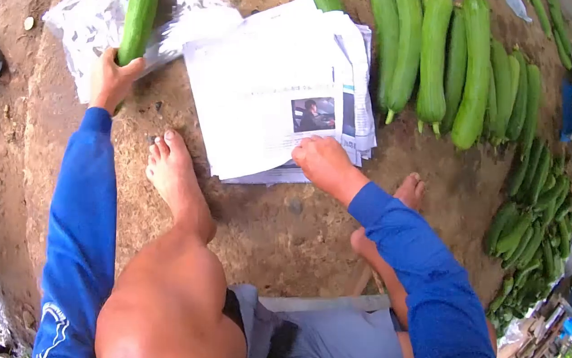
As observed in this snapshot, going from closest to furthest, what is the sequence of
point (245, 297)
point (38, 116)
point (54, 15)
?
point (245, 297), point (54, 15), point (38, 116)

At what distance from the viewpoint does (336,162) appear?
45.9 cm

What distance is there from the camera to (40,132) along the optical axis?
0.471 metres

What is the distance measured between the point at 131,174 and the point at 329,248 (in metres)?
0.521

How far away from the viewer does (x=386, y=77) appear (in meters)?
0.511

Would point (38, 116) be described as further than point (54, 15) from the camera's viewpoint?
Yes

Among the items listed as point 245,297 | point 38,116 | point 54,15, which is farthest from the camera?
point 38,116

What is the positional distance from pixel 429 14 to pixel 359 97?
0.758 feet

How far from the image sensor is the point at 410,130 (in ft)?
2.085

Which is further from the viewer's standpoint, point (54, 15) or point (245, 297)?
point (54, 15)

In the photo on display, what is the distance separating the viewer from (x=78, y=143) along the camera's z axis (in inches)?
12.27

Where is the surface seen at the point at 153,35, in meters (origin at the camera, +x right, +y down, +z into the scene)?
(-0.250, -0.284, 0.448)

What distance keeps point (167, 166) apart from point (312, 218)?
0.354 meters

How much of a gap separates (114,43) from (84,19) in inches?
4.18

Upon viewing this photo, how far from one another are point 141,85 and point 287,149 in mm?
331

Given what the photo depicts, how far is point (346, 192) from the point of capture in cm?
44.5

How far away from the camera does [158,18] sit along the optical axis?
44.2cm

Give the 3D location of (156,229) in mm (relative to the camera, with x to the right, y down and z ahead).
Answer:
(-308, 126, 613)

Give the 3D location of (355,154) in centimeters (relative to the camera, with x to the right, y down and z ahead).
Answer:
(14.8, -5.0, 57.5)

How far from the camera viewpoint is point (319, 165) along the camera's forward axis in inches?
18.36

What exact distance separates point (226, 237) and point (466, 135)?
23.31 inches

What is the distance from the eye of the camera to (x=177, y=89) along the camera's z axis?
505mm
